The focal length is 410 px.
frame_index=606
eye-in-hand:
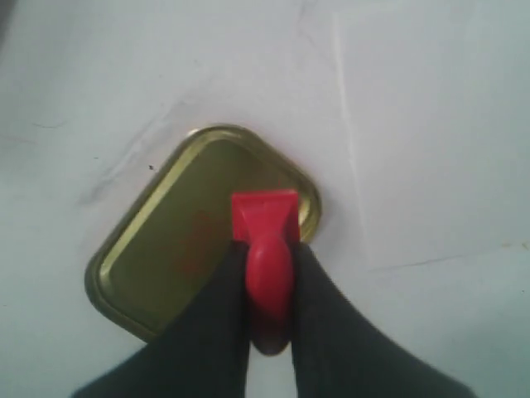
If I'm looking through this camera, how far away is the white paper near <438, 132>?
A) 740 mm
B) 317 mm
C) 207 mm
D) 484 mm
C)

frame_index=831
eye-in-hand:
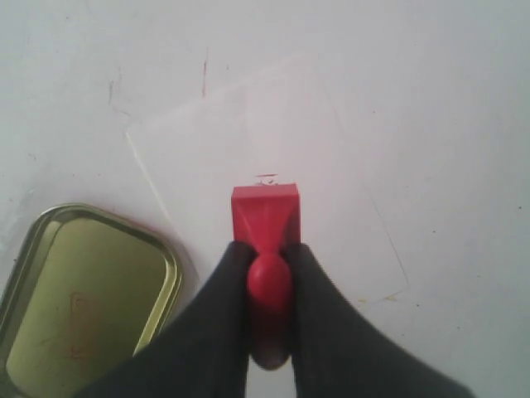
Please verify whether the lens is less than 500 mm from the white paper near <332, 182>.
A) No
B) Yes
B)

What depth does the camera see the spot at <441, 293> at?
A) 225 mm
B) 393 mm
A)

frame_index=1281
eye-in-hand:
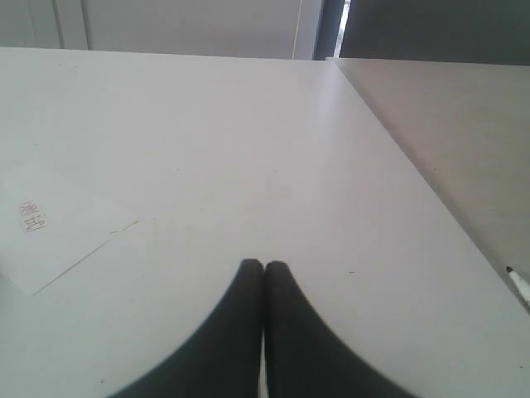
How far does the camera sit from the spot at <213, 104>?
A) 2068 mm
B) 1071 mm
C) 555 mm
C)

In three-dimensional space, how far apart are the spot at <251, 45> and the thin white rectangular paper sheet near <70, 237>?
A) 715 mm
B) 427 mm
A)

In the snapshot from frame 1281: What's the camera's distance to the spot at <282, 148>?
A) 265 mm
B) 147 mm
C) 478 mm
C)

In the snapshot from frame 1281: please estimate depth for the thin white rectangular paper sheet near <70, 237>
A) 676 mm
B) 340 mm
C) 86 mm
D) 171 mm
B)

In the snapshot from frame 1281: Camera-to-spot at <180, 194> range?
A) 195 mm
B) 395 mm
B)

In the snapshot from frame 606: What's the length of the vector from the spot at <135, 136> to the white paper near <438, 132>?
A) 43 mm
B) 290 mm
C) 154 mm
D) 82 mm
C)

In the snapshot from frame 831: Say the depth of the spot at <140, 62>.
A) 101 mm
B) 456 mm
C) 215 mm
C)

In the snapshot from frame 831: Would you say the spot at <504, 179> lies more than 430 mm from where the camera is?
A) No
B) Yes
A)

